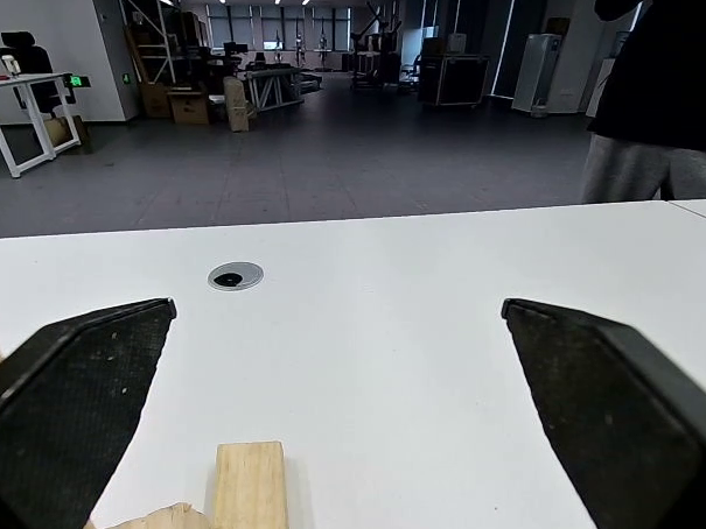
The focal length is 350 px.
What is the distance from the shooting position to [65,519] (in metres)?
0.059

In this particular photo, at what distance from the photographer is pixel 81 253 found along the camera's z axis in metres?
0.404

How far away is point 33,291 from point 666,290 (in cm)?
64.1

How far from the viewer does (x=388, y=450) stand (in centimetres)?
20.9

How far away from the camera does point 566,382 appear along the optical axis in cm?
7.2

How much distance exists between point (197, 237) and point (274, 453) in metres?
0.334

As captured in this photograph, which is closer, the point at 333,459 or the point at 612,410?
the point at 612,410

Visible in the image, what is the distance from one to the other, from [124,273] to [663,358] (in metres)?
0.430

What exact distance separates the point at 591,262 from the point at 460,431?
0.301 m

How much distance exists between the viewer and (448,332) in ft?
1.007

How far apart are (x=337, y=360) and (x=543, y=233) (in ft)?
1.148

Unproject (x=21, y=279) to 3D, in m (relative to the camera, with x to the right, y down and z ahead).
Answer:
(-0.348, 0.015, 0.359)

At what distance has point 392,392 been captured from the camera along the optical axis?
0.818ft

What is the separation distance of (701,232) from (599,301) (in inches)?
11.26

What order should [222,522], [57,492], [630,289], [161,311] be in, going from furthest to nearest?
[630,289]
[222,522]
[161,311]
[57,492]

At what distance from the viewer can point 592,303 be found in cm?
34.8

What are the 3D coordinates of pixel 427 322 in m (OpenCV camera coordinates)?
(0.067, 0.052, 0.318)

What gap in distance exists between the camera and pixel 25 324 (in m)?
0.302

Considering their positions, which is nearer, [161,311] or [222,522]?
[161,311]

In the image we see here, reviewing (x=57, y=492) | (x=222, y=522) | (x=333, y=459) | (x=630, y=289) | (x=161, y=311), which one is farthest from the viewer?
(x=630, y=289)

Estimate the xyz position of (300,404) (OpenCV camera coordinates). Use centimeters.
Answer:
(-3.6, 9.7, 23.8)

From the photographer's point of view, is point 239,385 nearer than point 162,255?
Yes

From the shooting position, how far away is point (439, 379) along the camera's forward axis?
0.260 metres
